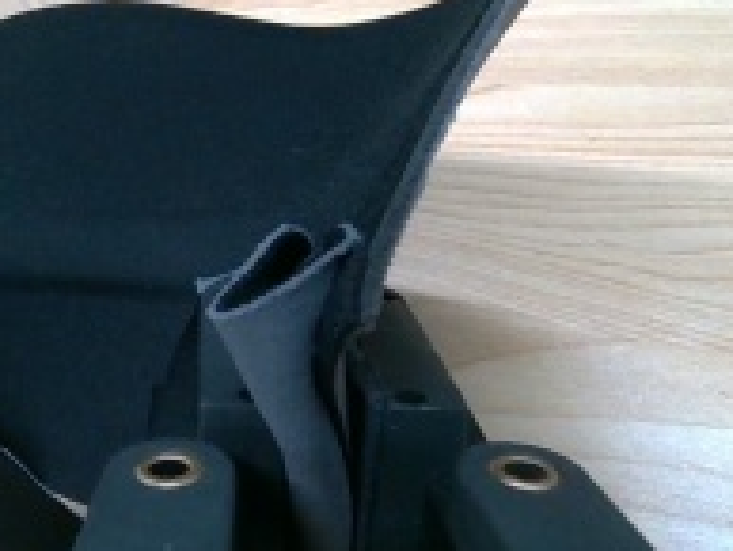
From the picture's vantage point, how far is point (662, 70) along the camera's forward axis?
277 millimetres

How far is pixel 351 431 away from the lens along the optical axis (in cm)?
8.4

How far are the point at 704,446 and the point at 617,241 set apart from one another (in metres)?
0.063

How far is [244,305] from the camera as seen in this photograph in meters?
0.078

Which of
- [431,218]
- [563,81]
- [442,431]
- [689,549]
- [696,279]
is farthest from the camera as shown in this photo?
[563,81]

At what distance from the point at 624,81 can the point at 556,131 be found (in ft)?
0.094

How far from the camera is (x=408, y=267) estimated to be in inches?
9.61

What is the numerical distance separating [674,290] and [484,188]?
0.208 ft

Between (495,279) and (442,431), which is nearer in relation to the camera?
(442,431)

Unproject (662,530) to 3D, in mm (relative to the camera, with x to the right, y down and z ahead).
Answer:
(60, 53, 182)

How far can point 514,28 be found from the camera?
0.311m

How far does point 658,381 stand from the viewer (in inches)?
8.07

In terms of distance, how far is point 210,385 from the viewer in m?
0.082

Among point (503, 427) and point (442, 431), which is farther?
point (503, 427)

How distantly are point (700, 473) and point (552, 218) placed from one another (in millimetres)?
83

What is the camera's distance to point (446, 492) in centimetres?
7.6

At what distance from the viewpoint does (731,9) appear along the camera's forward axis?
29.1 centimetres

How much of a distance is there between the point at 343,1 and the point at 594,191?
0.163m

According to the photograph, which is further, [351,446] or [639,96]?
[639,96]

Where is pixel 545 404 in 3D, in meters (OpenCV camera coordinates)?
(0.042, 0.031, 0.206)

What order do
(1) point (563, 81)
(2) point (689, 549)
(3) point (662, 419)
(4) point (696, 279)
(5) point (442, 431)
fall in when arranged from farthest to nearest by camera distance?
(1) point (563, 81) > (4) point (696, 279) > (3) point (662, 419) > (2) point (689, 549) > (5) point (442, 431)

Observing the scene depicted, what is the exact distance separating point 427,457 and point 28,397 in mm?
127

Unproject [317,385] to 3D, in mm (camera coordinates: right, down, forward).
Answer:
(-5, 11, 83)
